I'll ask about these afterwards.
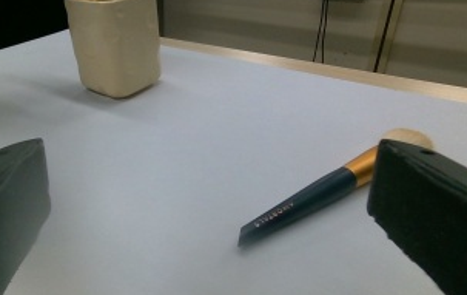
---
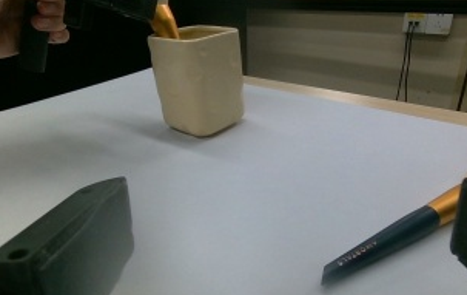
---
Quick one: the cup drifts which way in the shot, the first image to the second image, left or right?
right

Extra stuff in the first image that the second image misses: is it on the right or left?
right

